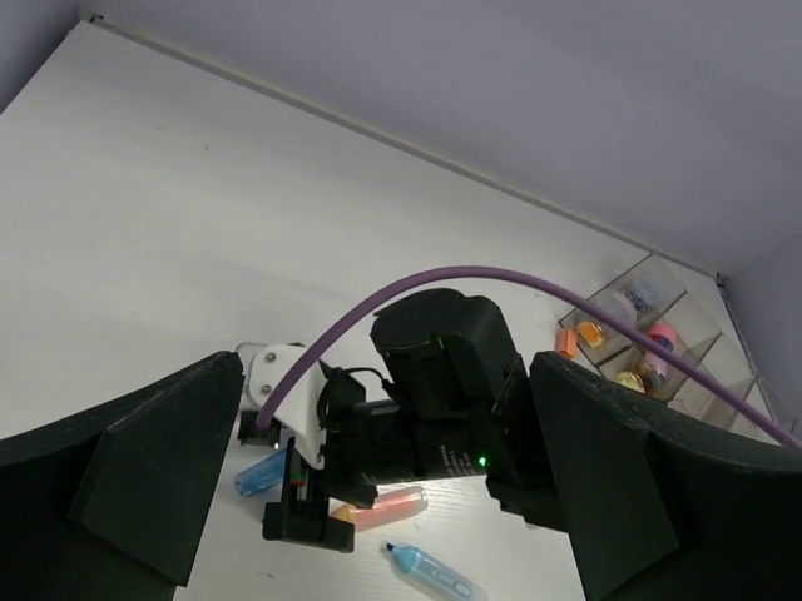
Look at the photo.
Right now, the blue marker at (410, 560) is 334 millimeters from the gripper tips.
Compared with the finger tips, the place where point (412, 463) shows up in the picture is lower.
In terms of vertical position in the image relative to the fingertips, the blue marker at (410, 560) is further down.
